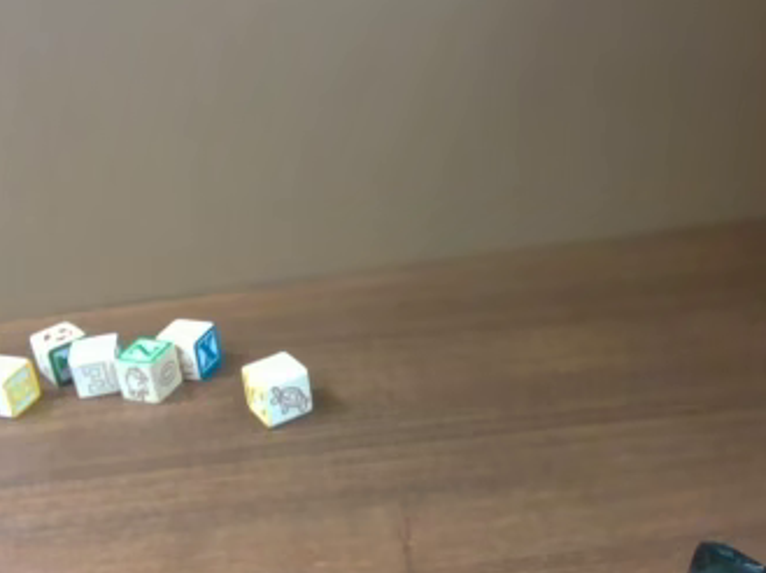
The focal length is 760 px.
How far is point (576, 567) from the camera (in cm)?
33.0
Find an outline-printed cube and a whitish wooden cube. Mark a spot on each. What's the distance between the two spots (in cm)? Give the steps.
Outline-printed cube: pixel (150, 376), depth ~ 48.3 cm
Whitish wooden cube: pixel (273, 376), depth ~ 45.0 cm
Offset across the image ~ 8.1 cm
Depth offset = 48.3 - 45.0 = 3.3 cm
Straight-line distance = sqrt(offset across the image**2 + depth offset**2) = sqrt(8.1**2 + 3.3**2) = 8.7 cm
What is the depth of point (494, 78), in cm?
58.6
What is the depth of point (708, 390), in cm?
43.5
